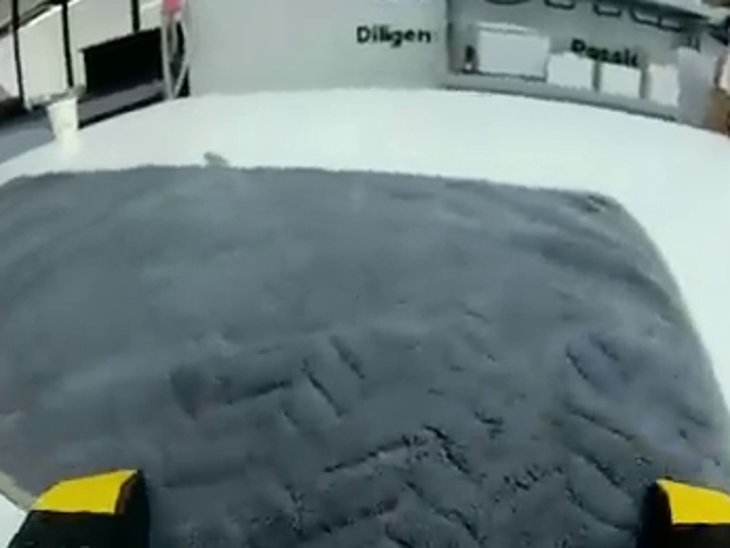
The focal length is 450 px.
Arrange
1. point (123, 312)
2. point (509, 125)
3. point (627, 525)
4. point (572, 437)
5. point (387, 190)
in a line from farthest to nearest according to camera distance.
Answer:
point (509, 125) > point (387, 190) > point (123, 312) > point (572, 437) > point (627, 525)

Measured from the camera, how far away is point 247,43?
8.518 ft

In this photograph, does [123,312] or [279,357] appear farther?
[123,312]

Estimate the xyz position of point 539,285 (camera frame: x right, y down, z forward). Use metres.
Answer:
(0.084, 0.005, 0.204)

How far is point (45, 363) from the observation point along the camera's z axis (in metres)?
0.158

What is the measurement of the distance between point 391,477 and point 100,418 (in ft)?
0.343

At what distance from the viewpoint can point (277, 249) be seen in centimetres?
24.5

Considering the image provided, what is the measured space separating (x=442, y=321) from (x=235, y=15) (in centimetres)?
301.7

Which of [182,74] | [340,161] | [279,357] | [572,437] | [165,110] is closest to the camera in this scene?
[572,437]

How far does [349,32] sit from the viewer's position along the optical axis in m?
2.499

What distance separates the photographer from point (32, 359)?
160mm

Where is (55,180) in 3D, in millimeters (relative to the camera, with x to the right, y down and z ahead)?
(-374, -115, 438)

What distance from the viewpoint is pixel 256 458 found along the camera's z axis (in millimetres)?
124

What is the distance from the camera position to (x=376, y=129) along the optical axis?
21.68 inches

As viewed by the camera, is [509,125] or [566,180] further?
[509,125]

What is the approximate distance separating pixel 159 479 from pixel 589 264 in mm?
223

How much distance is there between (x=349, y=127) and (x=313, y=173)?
0.758ft

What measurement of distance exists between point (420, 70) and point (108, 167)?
2.413 m

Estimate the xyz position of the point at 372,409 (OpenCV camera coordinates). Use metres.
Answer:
(0.002, 0.044, 0.140)

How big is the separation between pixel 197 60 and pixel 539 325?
3.136 m

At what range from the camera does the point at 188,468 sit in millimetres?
119

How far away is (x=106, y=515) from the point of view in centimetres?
7.7
